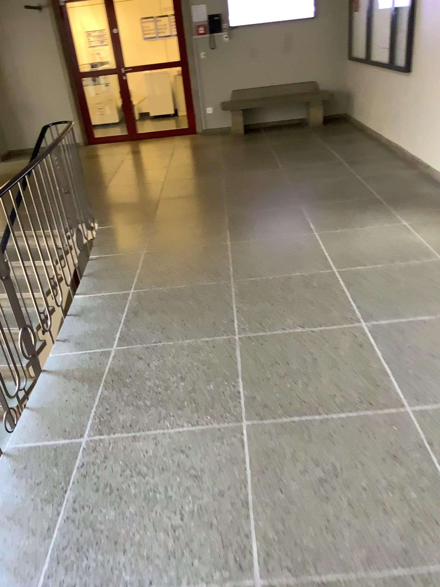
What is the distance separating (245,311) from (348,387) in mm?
873

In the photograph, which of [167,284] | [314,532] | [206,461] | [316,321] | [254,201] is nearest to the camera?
[314,532]

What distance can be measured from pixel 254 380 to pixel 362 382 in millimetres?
493

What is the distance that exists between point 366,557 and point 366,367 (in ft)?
3.14

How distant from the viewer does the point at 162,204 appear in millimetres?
4871

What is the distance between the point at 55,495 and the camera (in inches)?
72.1

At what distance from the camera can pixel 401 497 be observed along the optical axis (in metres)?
1.67

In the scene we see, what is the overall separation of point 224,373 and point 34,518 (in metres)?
1.03

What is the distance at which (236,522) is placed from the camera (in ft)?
5.43

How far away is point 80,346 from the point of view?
2.75m

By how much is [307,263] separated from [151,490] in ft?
6.55

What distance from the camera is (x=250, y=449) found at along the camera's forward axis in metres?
1.93

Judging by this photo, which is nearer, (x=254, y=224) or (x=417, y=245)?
(x=417, y=245)

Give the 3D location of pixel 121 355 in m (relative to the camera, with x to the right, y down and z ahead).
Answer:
(-0.53, 0.37, 2.63)

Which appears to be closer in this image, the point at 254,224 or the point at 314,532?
the point at 314,532

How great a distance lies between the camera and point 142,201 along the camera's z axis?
4992 millimetres

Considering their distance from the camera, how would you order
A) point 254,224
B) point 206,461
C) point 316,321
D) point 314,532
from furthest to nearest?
point 254,224, point 316,321, point 206,461, point 314,532

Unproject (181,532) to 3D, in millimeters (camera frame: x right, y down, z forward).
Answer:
(-128, 828, 1647)

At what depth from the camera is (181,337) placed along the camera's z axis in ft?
8.95

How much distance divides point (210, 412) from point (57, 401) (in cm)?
76

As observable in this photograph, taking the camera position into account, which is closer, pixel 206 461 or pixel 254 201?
pixel 206 461

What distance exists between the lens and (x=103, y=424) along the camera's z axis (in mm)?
2152

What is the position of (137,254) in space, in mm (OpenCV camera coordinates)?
(-641, -256, 3828)
